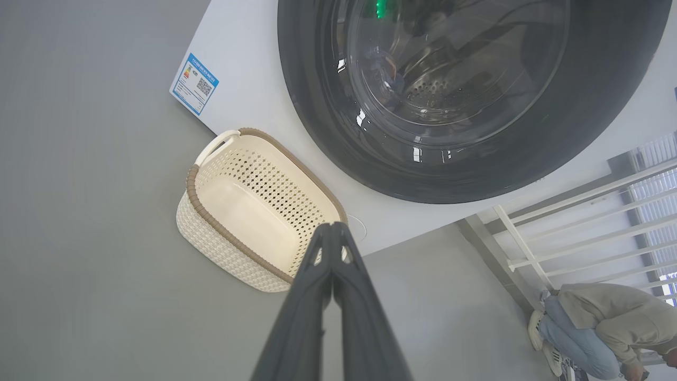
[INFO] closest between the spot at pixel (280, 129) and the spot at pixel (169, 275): spot at pixel (169, 275)
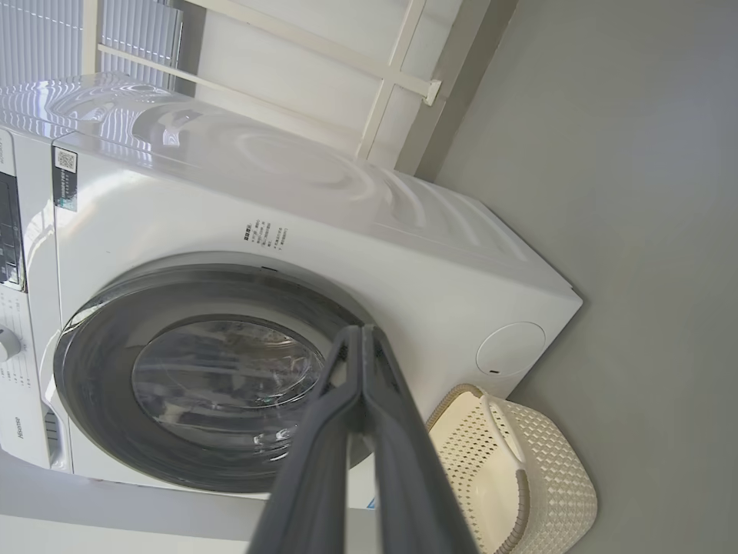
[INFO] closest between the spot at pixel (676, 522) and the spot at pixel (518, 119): spot at pixel (676, 522)
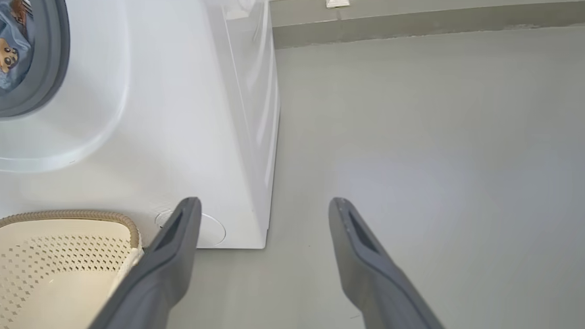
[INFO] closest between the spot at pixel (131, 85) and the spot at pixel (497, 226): spot at pixel (131, 85)
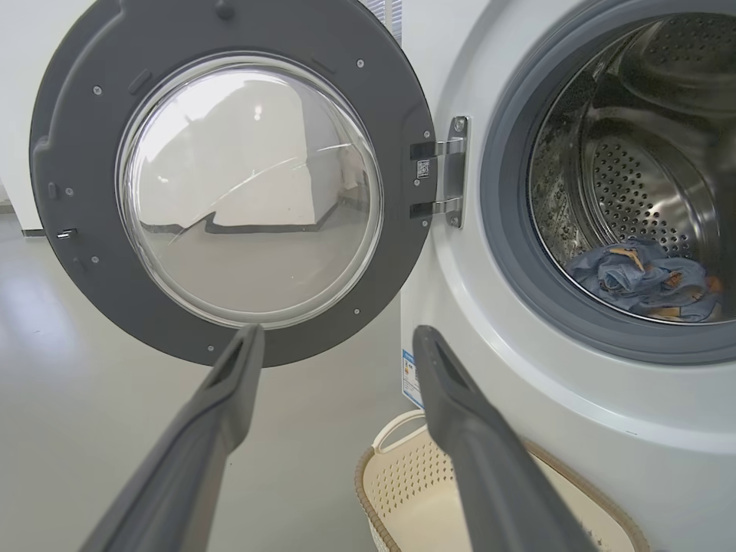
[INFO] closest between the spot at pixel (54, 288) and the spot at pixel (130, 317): spot at pixel (130, 317)
